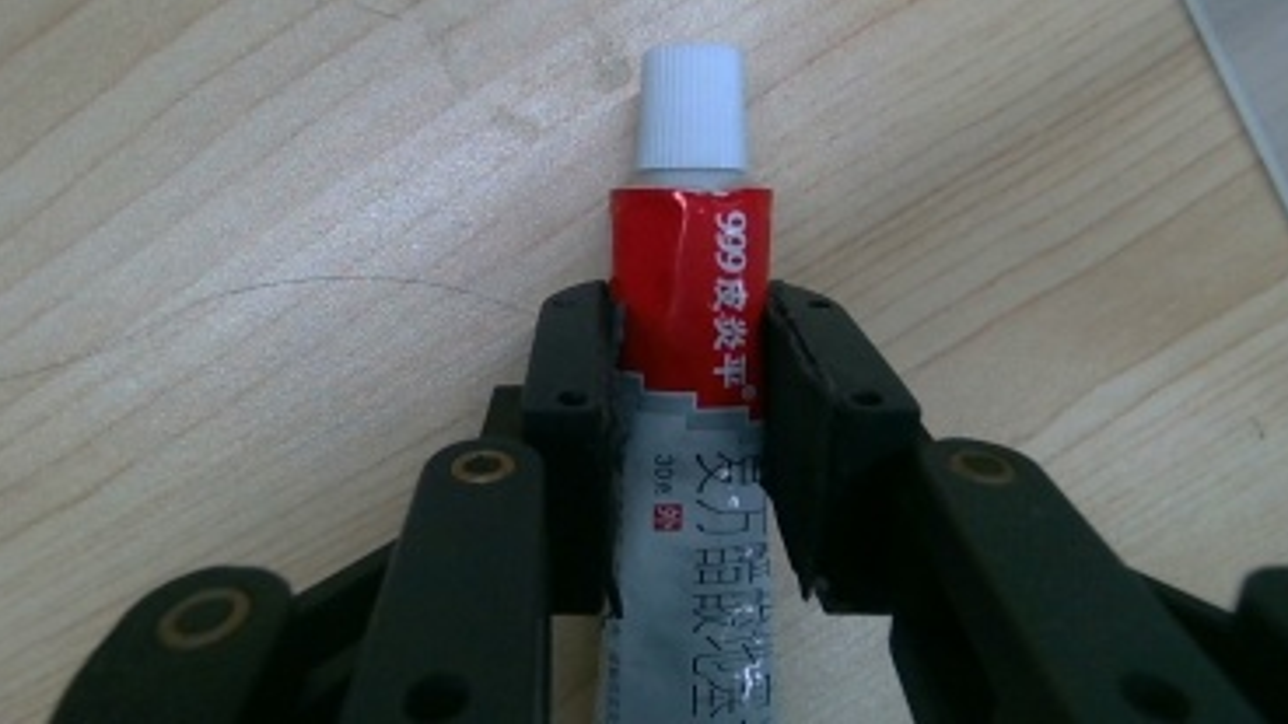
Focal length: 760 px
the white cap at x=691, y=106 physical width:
0.012 m.
